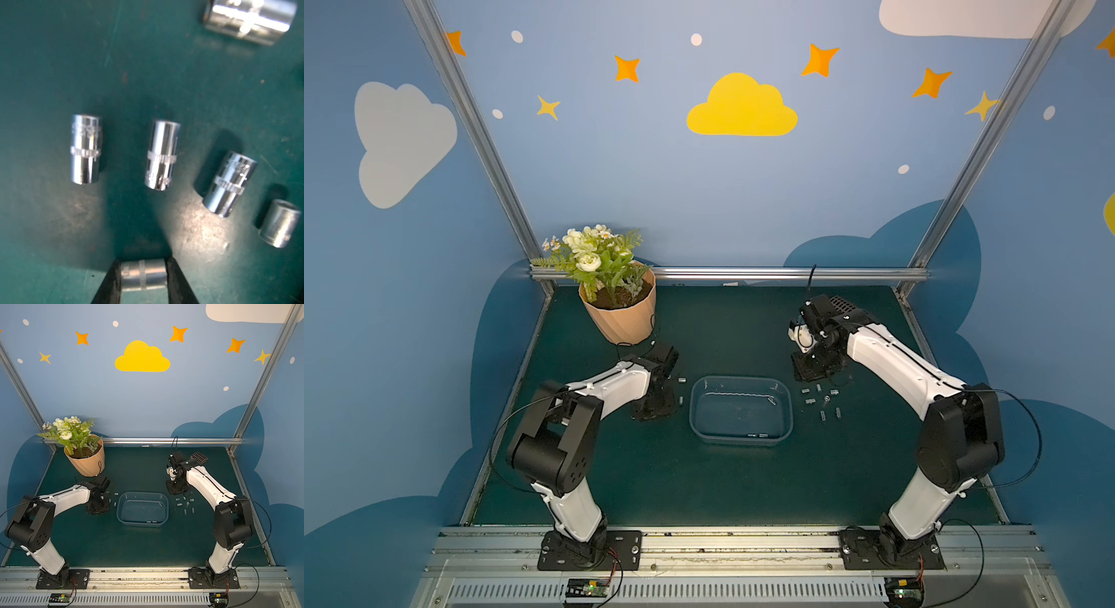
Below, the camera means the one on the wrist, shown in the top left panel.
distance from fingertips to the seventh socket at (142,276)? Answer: 0.010 m in a straight line.
